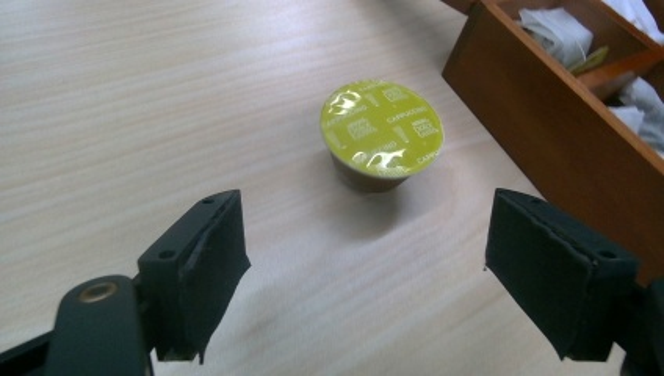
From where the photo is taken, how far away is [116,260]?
13.9 centimetres

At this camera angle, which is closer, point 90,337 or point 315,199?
point 90,337

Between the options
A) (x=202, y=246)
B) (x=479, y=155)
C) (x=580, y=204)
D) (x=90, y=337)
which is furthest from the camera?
(x=479, y=155)

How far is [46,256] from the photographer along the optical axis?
0.137 m

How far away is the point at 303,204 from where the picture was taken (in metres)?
0.161

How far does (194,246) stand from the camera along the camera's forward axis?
2.83 inches

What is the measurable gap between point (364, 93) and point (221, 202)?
9.1 centimetres

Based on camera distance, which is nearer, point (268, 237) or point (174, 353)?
point (174, 353)

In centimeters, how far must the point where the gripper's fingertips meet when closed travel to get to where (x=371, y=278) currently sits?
4.7

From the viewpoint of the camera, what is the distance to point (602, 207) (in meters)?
0.151

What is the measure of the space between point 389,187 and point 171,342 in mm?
113

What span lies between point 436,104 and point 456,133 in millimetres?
23

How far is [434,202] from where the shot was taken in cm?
16.9

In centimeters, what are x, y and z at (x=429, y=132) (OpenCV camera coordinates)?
(4.2, -2.4, 14.5)

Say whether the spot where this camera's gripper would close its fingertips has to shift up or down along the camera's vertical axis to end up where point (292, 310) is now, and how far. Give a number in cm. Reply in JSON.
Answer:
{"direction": "down", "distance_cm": 4.2}

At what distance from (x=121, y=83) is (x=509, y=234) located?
0.650 feet

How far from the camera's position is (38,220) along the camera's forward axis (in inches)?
5.64

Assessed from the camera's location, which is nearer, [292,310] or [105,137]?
[292,310]

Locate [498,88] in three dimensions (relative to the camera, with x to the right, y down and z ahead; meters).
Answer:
(0.088, -0.053, 0.178)

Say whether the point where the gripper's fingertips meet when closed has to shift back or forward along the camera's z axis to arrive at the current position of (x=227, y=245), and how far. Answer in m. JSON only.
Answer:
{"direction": "back", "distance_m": 0.027}

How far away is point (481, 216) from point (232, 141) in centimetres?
13.0

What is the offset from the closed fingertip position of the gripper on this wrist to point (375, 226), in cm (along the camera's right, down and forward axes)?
(1.0, 1.0, 4.6)

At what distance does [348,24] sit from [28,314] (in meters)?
0.225

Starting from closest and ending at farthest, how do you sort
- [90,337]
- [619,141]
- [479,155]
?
[90,337], [619,141], [479,155]

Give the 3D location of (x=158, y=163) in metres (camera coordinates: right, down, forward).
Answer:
(-0.083, -0.012, 0.162)

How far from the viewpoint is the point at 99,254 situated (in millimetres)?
139

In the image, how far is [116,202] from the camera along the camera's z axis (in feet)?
0.494
